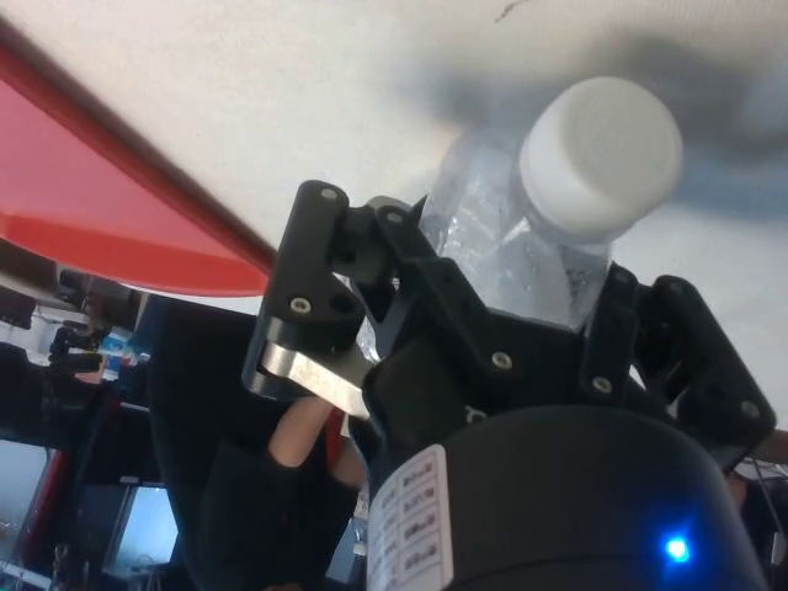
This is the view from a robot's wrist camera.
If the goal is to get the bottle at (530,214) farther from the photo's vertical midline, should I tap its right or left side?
left

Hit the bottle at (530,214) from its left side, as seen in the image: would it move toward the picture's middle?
no

